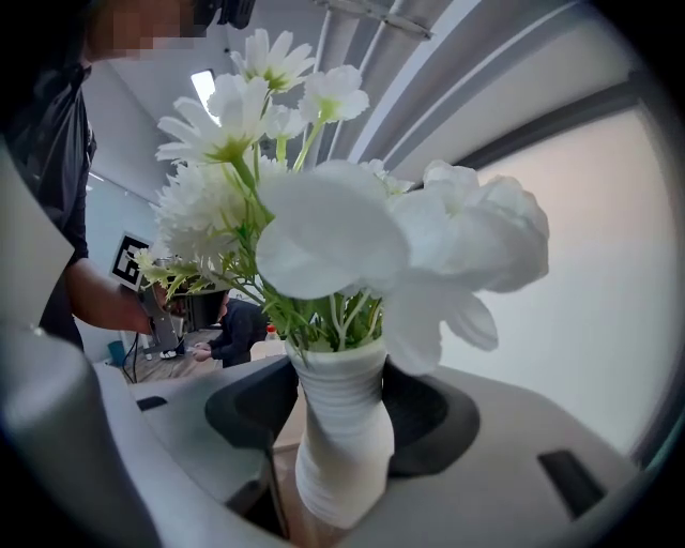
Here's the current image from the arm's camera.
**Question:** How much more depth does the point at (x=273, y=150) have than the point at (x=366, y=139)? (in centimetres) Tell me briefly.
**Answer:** The extra depth of the point at (x=273, y=150) over the point at (x=366, y=139) is 123.1 cm.

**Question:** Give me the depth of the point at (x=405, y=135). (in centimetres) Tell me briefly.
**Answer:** The point at (x=405, y=135) appears at a camera distance of 70.8 cm.

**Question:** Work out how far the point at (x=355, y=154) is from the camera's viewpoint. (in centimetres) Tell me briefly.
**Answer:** The point at (x=355, y=154) is at a depth of 101.4 cm.

